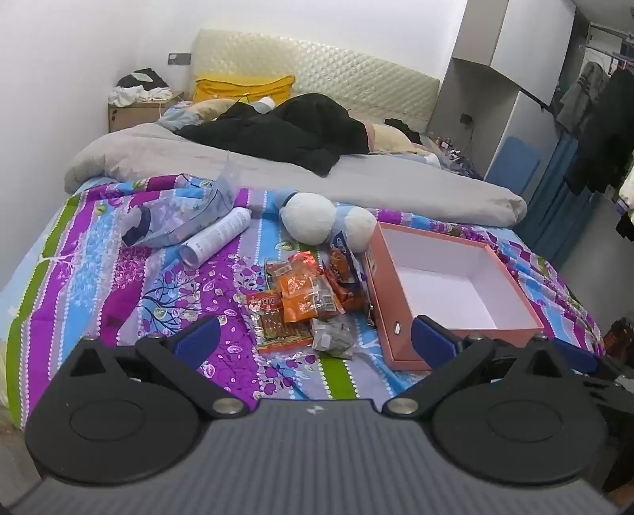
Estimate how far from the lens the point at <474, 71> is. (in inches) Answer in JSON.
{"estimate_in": 72.2}
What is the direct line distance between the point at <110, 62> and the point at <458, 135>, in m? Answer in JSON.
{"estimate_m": 2.657}
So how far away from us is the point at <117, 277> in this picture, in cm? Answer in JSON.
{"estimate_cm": 48.5}
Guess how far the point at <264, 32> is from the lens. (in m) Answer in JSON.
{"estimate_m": 1.624}
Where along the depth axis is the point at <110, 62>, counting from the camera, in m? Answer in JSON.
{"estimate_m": 1.191}
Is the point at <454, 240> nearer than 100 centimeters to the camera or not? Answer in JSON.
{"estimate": true}
